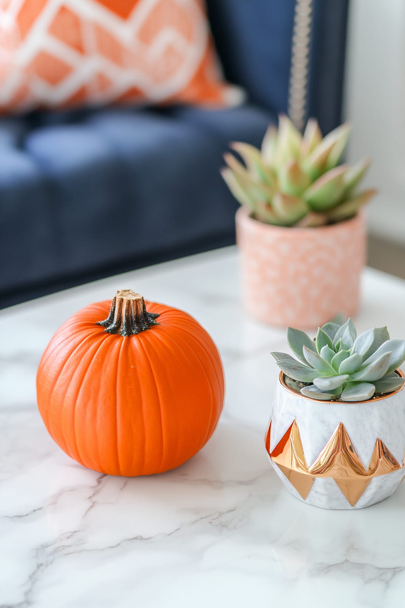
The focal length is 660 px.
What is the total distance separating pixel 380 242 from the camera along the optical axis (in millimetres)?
2480

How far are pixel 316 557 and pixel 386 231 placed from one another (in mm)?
2180

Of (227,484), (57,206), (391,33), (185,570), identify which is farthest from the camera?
(391,33)

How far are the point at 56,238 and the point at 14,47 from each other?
526mm

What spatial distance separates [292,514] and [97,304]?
0.84 ft

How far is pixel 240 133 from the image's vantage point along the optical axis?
5.44 feet

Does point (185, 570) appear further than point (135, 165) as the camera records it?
No

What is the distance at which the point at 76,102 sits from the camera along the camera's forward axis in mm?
1724

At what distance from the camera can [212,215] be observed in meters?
1.62

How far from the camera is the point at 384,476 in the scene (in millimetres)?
510

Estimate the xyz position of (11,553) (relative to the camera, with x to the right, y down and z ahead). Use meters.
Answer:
(-0.14, 0.19, 0.50)

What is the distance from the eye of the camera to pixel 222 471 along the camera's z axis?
1.94ft

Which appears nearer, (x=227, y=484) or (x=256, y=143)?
(x=227, y=484)

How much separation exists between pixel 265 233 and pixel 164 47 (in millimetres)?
1061

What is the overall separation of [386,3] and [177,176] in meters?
1.25

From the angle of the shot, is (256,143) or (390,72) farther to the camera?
(390,72)

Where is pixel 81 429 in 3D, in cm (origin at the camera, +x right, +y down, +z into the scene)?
(-10, 10, 54)

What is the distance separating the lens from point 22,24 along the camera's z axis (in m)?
1.58

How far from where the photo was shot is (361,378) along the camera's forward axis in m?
0.49

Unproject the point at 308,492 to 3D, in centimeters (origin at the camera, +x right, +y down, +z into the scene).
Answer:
(9, 15, 53)

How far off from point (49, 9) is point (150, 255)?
2.11 ft

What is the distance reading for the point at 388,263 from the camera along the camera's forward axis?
226cm

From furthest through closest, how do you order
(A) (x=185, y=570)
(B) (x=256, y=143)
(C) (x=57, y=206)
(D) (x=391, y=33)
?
(D) (x=391, y=33), (B) (x=256, y=143), (C) (x=57, y=206), (A) (x=185, y=570)
